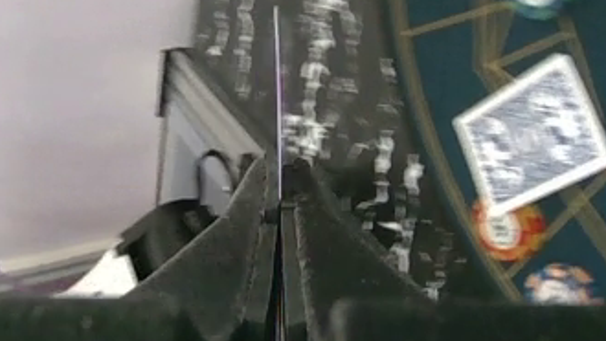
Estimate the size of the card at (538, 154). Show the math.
Real size ≈ 6.4 cm
Edges: (507, 87), (556, 192)
Size in pixels = √((556 − 507)² + (192 − 87)²) = 116 px
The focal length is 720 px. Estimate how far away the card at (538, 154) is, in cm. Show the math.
Distance = focal length × real size / size in pixels = 720 × 6.4 / 116 = 39.7 cm
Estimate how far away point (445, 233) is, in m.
0.48
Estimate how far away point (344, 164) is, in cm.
58.1
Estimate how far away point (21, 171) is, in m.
0.86
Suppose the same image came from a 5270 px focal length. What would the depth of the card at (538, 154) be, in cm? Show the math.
Distance = focal length × real size / size in pixels = 5270 × 6.4 / 116 = 290.8 cm
